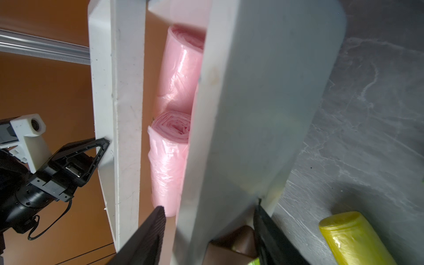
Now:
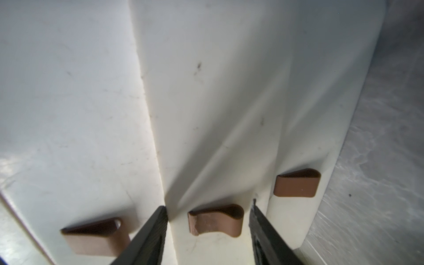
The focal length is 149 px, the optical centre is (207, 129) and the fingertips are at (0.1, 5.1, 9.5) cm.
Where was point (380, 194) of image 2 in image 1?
[327, 164]
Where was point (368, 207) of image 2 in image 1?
[320, 173]
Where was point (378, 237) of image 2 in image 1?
[323, 188]
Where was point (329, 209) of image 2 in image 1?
[296, 178]
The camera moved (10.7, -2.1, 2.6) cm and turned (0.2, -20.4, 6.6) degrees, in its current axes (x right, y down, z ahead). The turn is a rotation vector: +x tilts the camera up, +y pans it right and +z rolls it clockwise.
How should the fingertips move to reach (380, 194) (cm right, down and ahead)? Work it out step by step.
In image 1: (327, 164)
Lens distortion: small
Without the rotation = (327, 164) rotated by (-0.2, 20.4, -6.6) degrees = (464, 158)
Shift in x = 464 - 380 = 84 px
Pixels from centre = 464 - 207 = 257 px
Depth = (focal length * move right - pixels from centre * move ahead) / shift = (149 * 10.7 - 257 * 2.6) / 84 = (1594.3 - 668.2) / 84 = 926.1 / 84 = 11.0 cm
Right of the camera: about 12.8 cm
Down from the camera: about 4.5 cm
From the fingertips = (right, down, depth) - fingertips = (12.8, 4.5, 11.0) - (0.1, 5.1, 9.5) = (12.7, -0.6, 1.5) cm
Would closing now pinch that exact spot? no
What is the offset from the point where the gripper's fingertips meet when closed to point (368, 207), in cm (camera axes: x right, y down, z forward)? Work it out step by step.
In image 1: (320, 173)
Lens distortion: small
Without the rotation = (320, 173) rotated by (-0.2, 20.4, -6.6) degrees = (450, 172)
Shift in x = 450 - 368 = 82 px
Pixels from centre = 450 - 207 = 243 px
Depth = (focal length * move right - pixels from centre * move ahead) / shift = (149 * 10.7 - 243 * 2.6) / 82 = (1594.3 - 631.8) / 82 = 962.5 / 82 = 11.7 cm
Right of the camera: about 12.7 cm
Down from the camera: about 5.8 cm
From the fingertips = (right, down, depth) - fingertips = (12.7, 5.8, 11.7) - (0.1, 5.1, 9.5) = (12.6, 0.7, 2.2) cm
Would closing now pinch that exact spot? no
